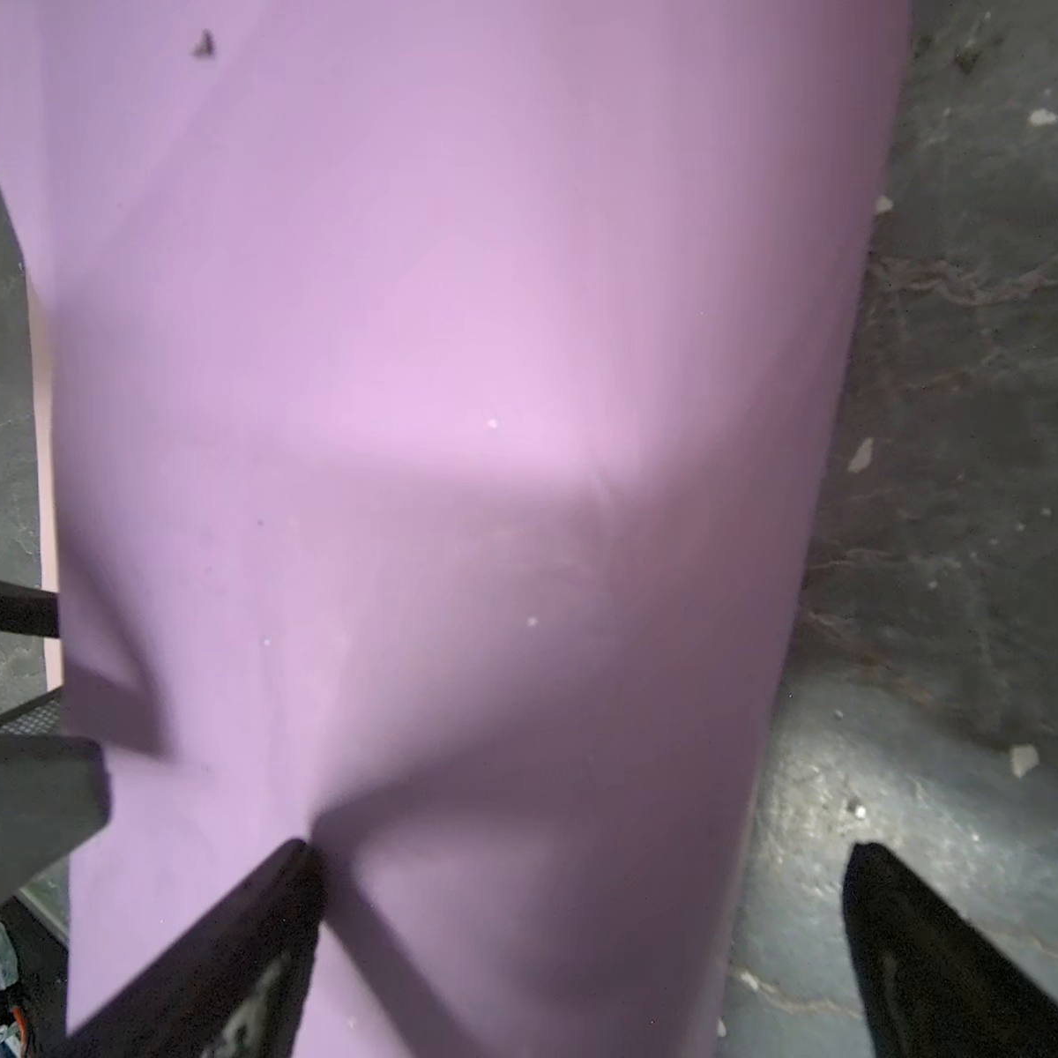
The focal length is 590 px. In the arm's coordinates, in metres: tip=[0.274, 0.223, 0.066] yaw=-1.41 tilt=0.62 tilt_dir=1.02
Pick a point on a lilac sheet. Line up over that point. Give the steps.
Lilac sheet: pixel (444, 262)
Where the gripper would land: (693, 735)
Gap right in the image ≈ -0.003 m
Gap up in the image ≈ 0.081 m
Image right, in the arm's axes = (cos(yaw), sin(yaw)) = (cos(-1.41), sin(-1.41)) = (0.160, -0.987)
Image up, in the arm's axes = (-sin(yaw), cos(yaw)) = (0.987, 0.160)
Move = gap right × image right + gap up × image up = -0.003 × (0.160, -0.987) + 0.081 × (0.987, 0.160) = (0.079, 0.016) m
Target = tip + move = (0.274, 0.223) + (0.079, 0.016) = (0.353, 0.239) m
Distance to move = √(0.079² + 0.016²) = 0.081 m
Lined up before the move (within 0.02 m)? 0.081 ≥ 0.02, so no
